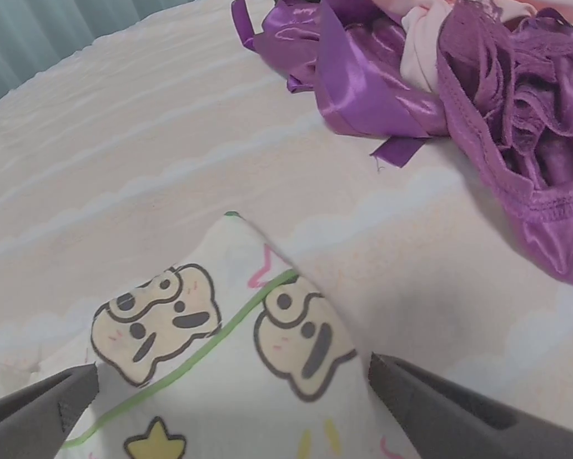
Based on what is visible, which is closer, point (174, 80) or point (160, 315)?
point (160, 315)

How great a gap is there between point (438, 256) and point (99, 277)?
0.149m

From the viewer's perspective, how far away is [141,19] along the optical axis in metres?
0.873

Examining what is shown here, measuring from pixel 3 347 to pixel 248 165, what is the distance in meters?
0.167

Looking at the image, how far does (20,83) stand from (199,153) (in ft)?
4.416

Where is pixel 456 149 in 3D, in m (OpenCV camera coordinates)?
(0.088, -0.039, 0.138)

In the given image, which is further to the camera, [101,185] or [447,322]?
[101,185]

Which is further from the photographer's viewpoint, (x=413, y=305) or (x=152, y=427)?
(x=413, y=305)

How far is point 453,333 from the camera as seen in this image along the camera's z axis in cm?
9.0

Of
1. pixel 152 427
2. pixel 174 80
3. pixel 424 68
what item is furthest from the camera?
pixel 174 80

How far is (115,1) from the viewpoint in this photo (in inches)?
30.66

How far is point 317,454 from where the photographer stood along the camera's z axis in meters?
0.071

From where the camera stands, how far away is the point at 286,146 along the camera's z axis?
15.8cm

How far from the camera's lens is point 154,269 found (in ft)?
0.387

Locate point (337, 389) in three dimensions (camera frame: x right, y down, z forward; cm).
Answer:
(1.7, 4.7, 8.0)

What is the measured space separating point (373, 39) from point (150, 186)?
0.563ft

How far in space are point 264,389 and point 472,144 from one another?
116 mm

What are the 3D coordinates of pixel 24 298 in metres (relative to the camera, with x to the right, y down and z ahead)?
(-0.142, 0.040, 0.115)

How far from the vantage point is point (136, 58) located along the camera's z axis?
1.173 feet

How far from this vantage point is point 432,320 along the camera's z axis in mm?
94

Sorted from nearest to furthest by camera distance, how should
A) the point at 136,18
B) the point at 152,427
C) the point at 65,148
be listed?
the point at 152,427, the point at 65,148, the point at 136,18

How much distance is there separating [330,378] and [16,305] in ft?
0.535

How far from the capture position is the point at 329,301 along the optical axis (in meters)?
0.102
